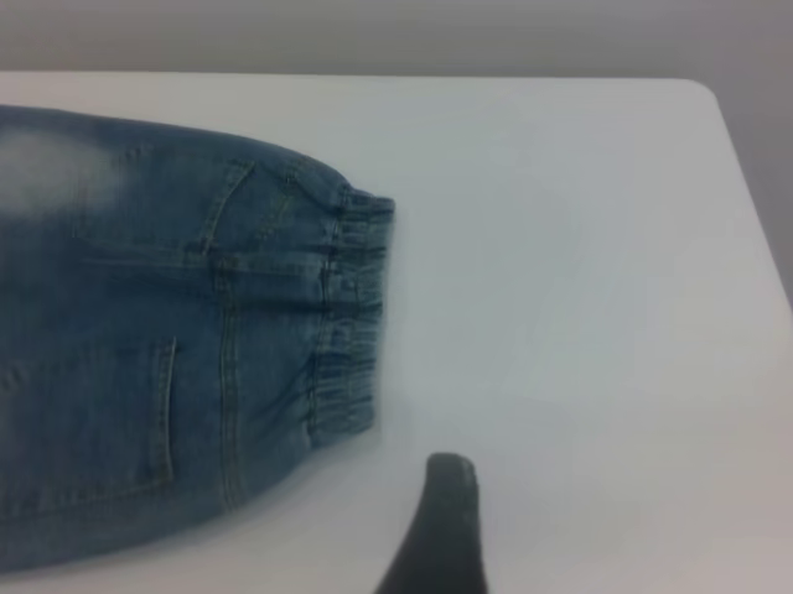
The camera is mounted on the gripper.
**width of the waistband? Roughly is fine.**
about 4 centimetres

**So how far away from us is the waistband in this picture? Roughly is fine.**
about 53 centimetres

